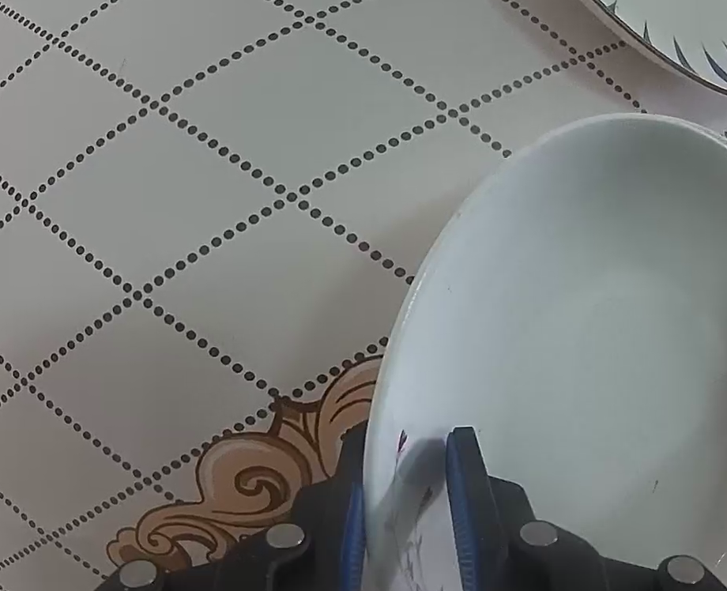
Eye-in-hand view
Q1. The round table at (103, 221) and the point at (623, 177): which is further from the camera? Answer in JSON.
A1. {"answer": "round table at (103, 221)"}

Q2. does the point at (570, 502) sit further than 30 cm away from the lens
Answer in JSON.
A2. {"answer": false}

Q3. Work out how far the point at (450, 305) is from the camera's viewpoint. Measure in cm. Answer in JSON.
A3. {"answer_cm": 12.1}

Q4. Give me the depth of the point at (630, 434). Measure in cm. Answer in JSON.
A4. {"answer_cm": 14.6}

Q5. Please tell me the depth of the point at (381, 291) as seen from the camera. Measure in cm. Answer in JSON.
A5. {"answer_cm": 15.5}

